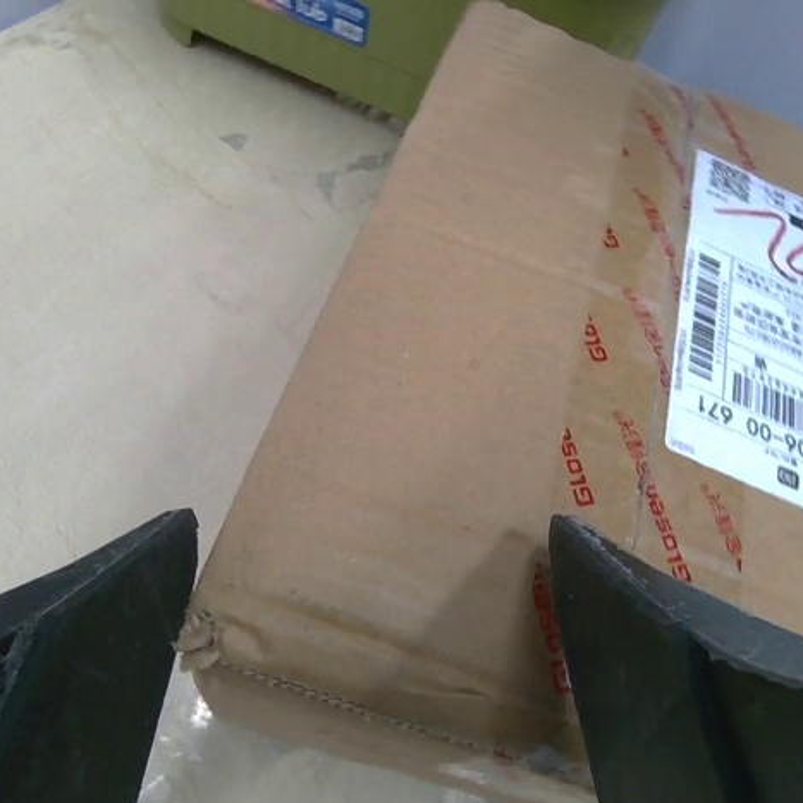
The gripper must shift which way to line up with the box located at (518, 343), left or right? Right
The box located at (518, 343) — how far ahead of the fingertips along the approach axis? About 57 millimeters
